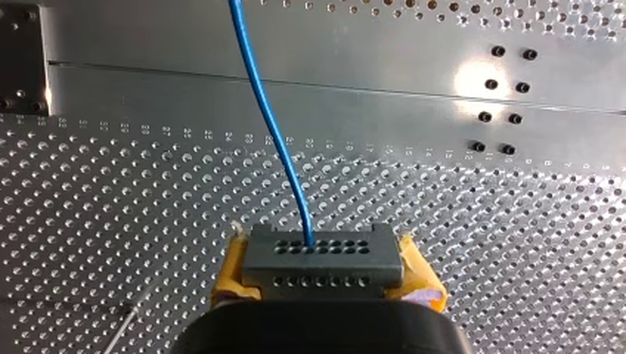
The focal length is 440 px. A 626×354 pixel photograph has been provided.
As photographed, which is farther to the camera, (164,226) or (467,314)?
(467,314)

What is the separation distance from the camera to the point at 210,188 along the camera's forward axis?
451 mm

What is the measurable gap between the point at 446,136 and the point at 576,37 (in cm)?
14.4

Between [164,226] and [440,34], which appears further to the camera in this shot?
[164,226]

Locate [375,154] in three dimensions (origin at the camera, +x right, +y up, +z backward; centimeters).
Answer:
(6.1, 3.5, -44.3)

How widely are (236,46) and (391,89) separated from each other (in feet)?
0.493

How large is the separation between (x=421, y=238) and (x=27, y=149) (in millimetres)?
407

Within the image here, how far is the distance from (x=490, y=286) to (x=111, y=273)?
1.352 feet

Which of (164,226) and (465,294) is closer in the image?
(164,226)

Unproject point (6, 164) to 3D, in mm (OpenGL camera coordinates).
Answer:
(-306, 25, -442)

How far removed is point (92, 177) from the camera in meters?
0.447

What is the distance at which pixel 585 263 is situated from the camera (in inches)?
19.00

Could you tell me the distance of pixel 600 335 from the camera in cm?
51.2

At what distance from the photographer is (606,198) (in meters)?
0.460

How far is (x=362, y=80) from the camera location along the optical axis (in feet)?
1.380

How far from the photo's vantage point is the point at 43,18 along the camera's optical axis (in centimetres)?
40.0

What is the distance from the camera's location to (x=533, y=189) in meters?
0.456
